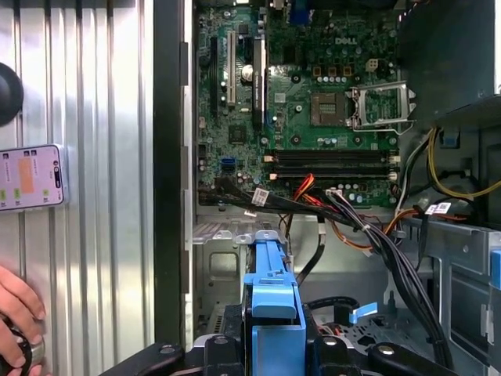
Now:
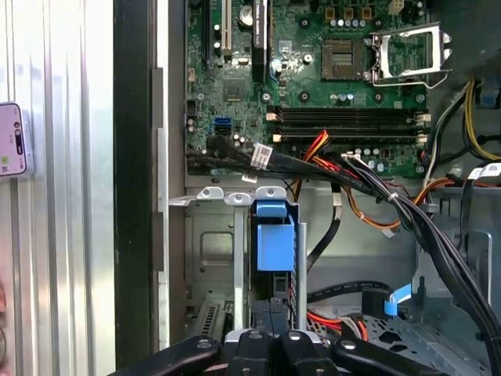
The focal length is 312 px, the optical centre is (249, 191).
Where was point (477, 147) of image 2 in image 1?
[438, 183]
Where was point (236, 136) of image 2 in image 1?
[239, 174]
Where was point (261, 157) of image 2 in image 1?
[259, 198]
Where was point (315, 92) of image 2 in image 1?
[305, 136]
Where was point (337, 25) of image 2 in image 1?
[322, 81]
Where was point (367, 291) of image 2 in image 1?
[337, 306]
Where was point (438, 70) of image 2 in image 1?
[406, 120]
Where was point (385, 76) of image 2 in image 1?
[363, 123]
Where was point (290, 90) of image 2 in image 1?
[284, 134]
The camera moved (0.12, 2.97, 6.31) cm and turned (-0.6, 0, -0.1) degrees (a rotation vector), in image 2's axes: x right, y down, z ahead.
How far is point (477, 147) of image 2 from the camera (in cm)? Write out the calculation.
In image 1: (438, 183)
Lens distortion: small
Corrected for the turn = (438, 183) rotated by (0.6, 0, 0.1) degrees = (438, 180)
Shift in x = 438 - 477 = -39 px
Pixels from centre = 438 - 249 = 189 px
Depth = (focal length × move right - pixels from centre × move ahead) / shift = (312 × 0.12 - 189 × 6.31) / (-39) = (37.44 - 1192.59) / (-39) = -1155.15 / (-39) = 29.6 cm
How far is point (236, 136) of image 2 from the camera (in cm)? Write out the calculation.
In image 1: (239, 174)
Lens distortion: small
Corrected for the turn = (239, 174) rotated by (0.6, 0, 0.1) degrees = (239, 171)
Shift in y = 171 - 136 = 35 px
Pixels from centre = 171 - 191 = -20 px
Depth = (focal length × move down - pixels from centre × move ahead) / shift = (312 × 2.97 - (-20) × 6.31) / 35 = (926.64 - (-126.2)) / 35 = 1052.84 / 35 = 30.1 cm
